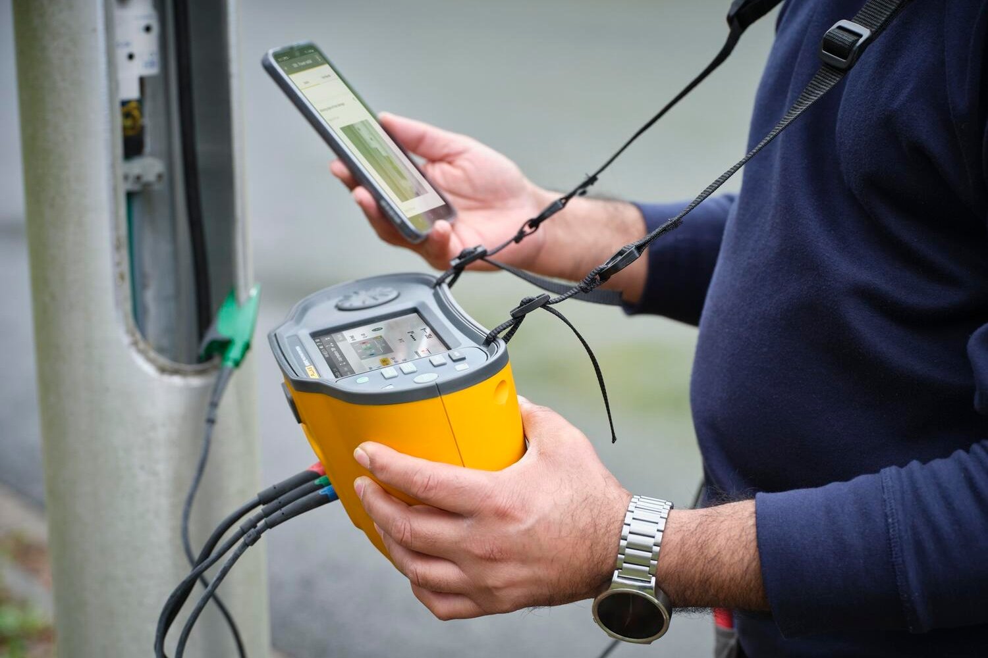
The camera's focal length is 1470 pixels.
Determine the additional camera distance of the green test lead connector near 232,328 over the wristwatch near 637,577.
0.281 meters.
Which object, the spot at pixel 834,414 or the spot at pixel 61,520, has more distance to the camera?
The spot at pixel 61,520.
From the camera's point of view, which is nearer: the spot at pixel 855,85 or the spot at pixel 197,202?
The spot at pixel 855,85.
I need the actual distance from the spot at pixel 834,414 to the wristwatch near 637,577, not the on-screen one.
0.175 meters.
